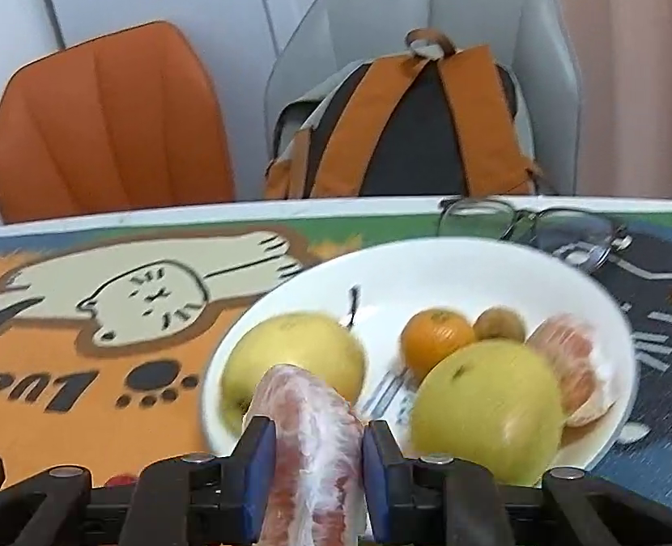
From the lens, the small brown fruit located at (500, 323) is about 301 millimeters away.
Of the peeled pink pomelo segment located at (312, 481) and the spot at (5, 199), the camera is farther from the spot at (5, 199).
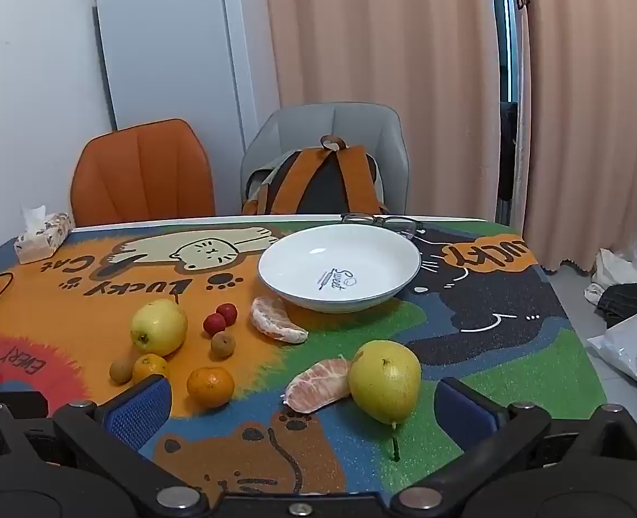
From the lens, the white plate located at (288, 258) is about 567 millimeters away.
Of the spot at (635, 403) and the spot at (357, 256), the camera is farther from the spot at (635, 403).
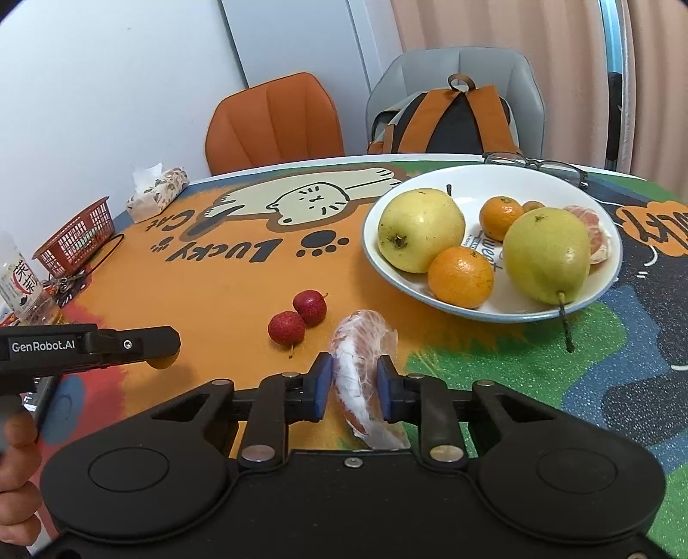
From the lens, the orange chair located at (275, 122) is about 1006 millimeters away.
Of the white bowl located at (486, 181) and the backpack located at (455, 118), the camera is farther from the backpack.
